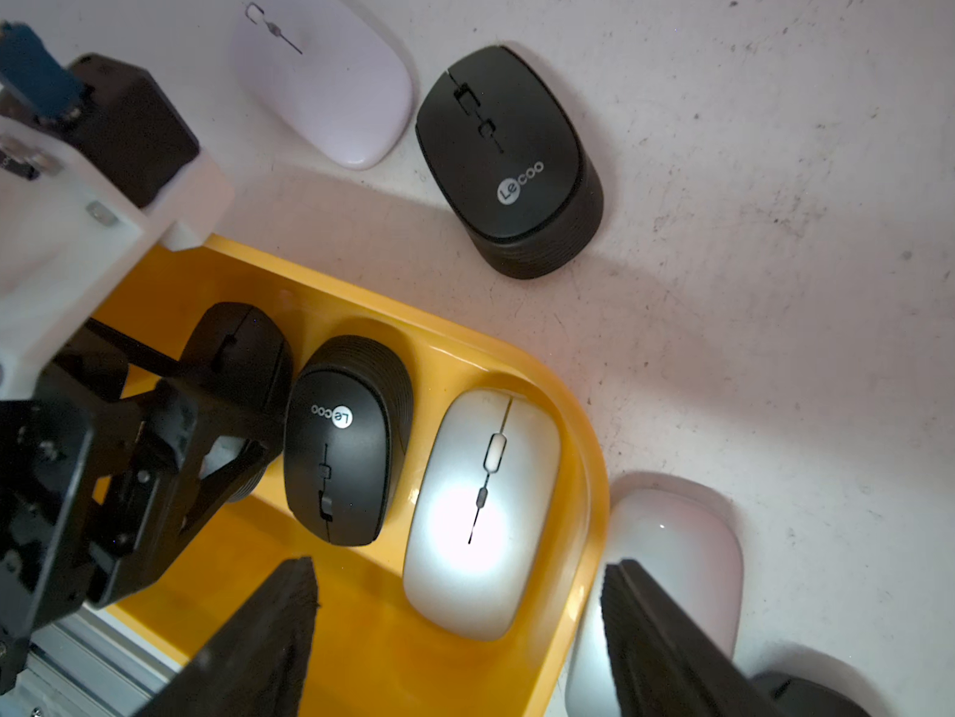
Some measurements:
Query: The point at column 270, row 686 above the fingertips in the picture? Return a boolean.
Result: false
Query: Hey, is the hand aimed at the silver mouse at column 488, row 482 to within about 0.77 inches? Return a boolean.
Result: false
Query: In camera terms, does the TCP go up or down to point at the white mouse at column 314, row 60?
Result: up
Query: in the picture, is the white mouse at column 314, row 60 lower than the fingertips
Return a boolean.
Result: false
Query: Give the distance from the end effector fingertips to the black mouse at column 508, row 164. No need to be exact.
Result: about 6 inches
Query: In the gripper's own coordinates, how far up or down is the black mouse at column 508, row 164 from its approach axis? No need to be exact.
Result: 3 inches up
